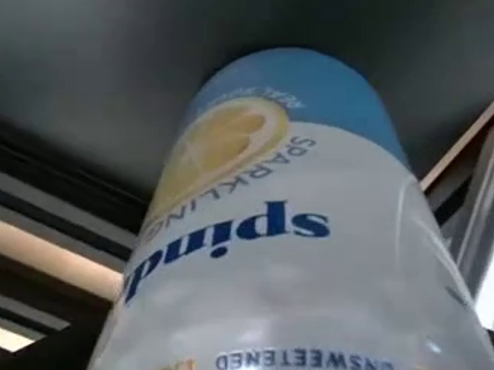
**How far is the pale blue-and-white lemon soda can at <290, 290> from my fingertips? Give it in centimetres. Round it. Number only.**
5

